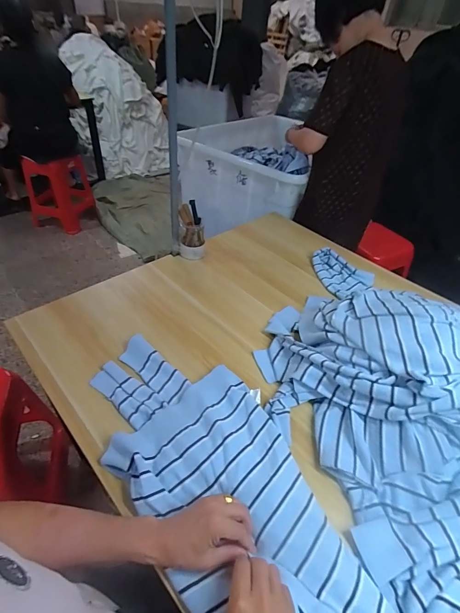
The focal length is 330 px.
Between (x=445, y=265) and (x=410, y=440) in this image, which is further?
(x=445, y=265)

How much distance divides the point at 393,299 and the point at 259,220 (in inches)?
26.23

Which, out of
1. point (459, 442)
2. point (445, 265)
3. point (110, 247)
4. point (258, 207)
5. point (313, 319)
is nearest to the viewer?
point (459, 442)

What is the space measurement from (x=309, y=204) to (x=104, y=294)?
79.9cm

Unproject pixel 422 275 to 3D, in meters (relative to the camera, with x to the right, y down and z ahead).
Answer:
(1.271, -0.208, 2.193)

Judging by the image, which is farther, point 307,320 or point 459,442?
point 307,320

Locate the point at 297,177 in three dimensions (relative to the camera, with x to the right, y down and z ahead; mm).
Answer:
(259, -493, 1273)

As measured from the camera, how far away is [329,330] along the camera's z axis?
0.734 metres

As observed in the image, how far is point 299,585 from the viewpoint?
0.447m

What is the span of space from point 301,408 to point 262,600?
341 millimetres

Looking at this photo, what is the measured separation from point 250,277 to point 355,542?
0.689 meters

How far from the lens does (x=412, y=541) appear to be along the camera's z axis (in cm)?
49.3

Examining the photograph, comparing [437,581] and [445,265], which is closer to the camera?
[437,581]

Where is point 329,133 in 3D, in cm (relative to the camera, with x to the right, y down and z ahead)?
(31.0, -54.0, 104.1)

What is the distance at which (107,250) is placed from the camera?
2.359 m

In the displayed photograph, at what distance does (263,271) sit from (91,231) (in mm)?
1840

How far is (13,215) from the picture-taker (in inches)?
94.78

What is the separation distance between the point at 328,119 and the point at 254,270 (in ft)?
1.640

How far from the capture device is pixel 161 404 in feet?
2.154

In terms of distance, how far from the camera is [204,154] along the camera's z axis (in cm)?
142.9

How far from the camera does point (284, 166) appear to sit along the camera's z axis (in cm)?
137.1

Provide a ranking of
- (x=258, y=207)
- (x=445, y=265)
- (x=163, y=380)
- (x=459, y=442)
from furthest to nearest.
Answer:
(x=445, y=265) > (x=258, y=207) > (x=163, y=380) > (x=459, y=442)

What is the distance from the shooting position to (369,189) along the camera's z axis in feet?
3.779
